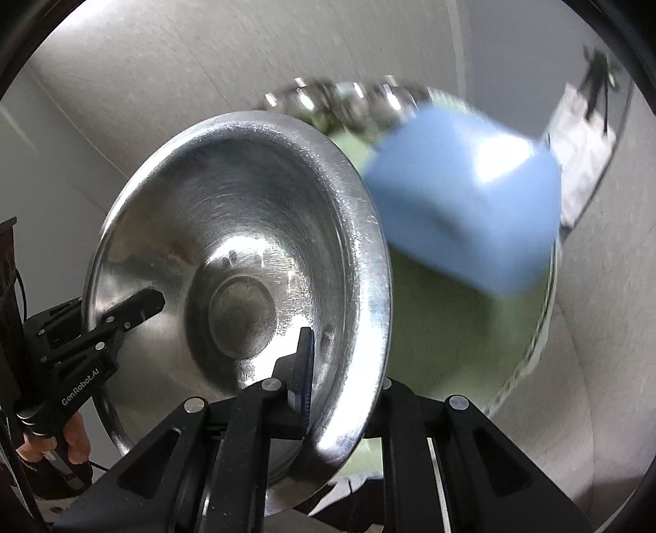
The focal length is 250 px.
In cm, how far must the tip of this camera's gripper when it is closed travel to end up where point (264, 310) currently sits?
6.1

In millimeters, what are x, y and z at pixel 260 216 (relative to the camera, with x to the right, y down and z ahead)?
(-41, -39, 162)

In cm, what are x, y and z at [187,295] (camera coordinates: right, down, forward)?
(-10.9, 1.6, 18.4)

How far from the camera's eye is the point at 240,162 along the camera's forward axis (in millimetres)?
132

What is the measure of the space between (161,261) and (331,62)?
1.197 metres

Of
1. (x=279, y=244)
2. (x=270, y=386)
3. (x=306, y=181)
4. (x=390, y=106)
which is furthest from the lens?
(x=390, y=106)

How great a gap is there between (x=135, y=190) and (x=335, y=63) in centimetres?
118.9

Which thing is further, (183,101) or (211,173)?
(183,101)

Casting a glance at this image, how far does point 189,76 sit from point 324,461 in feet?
4.278

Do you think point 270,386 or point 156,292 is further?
point 156,292

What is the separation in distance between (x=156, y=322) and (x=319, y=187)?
16.1cm

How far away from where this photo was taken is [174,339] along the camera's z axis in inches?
6.59

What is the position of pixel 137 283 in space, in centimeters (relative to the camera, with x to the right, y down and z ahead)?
(-14.1, 0.6, 15.6)

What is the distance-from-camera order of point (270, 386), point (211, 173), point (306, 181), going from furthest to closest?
point (211, 173) > point (306, 181) > point (270, 386)

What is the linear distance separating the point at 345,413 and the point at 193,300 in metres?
0.162

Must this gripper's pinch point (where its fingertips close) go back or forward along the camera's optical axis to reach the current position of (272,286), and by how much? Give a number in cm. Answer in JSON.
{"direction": "forward", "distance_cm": 4.5}

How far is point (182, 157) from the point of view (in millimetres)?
129

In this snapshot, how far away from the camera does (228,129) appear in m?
0.116

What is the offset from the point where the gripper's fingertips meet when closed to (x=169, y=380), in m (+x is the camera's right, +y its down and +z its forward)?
(-0.113, 0.040, 0.019)

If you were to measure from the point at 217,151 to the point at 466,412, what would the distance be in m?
0.170

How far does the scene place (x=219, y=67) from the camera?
0.764 m

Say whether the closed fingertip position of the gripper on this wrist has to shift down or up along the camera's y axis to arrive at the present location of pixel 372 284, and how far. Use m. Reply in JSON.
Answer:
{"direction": "up", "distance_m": 0.034}

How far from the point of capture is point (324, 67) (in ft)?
2.881

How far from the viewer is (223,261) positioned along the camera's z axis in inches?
7.18

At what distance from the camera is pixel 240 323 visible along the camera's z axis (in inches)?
6.87

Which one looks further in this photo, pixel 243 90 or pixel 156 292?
pixel 243 90

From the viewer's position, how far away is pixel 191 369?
16.1cm
